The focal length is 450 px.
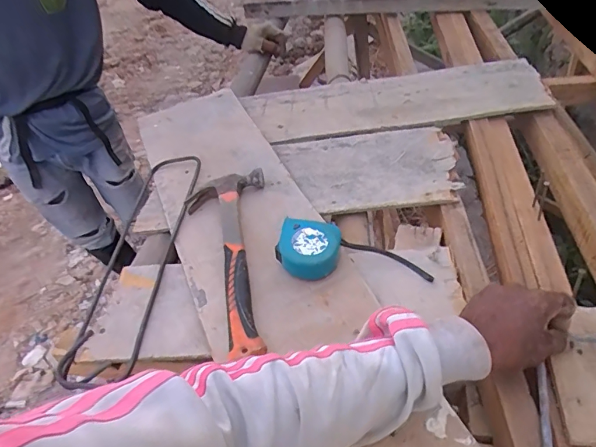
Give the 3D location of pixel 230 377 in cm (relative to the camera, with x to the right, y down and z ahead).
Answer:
(-5.3, 12.1, 35.3)

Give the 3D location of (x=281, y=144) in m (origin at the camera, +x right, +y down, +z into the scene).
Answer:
(-0.031, -0.149, 0.845)

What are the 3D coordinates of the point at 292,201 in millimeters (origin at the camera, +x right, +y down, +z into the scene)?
(-9, -35, 705)

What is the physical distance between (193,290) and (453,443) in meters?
0.35

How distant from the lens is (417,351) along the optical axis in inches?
15.10

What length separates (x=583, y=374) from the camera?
1.478 feet

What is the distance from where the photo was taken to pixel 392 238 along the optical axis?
0.65 m

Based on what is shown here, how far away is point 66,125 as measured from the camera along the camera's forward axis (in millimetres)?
1236

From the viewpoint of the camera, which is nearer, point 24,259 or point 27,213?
point 24,259

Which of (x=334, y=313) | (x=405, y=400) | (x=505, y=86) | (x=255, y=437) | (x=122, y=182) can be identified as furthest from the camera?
(x=122, y=182)

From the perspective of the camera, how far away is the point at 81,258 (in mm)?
2101

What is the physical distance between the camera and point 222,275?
0.59m

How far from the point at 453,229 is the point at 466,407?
23.9 cm

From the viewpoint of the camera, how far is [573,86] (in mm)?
1031

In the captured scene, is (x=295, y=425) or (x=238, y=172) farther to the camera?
(x=238, y=172)

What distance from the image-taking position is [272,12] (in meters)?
1.45

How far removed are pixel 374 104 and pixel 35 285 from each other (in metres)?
1.84

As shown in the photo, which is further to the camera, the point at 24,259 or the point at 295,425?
the point at 24,259

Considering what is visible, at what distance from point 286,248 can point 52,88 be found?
102.5 cm

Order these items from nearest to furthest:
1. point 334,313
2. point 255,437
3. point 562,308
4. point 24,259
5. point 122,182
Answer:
point 255,437 < point 562,308 < point 334,313 < point 122,182 < point 24,259

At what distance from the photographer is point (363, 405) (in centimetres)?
37.1

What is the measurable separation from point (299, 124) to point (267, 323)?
489 millimetres

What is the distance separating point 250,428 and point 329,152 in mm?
558
